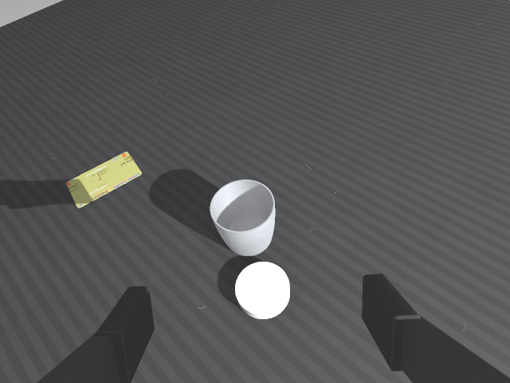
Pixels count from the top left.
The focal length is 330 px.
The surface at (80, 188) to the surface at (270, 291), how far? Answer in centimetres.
28.1 centimeters.
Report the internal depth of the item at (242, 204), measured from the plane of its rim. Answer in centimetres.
5.3 centimeters.
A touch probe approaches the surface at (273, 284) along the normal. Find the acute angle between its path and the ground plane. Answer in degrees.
90 degrees.
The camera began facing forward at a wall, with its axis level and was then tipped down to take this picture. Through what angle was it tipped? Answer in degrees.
51 degrees.
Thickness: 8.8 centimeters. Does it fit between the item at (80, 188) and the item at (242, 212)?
Yep.
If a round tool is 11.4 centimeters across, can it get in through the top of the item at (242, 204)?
Nope.
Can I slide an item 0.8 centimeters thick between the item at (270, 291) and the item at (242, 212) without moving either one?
Yep.
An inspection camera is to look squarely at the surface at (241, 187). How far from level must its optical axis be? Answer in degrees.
2 degrees.
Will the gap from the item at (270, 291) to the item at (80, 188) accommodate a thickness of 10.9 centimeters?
Yep.
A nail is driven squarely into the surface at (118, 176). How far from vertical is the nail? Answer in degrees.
0 degrees.
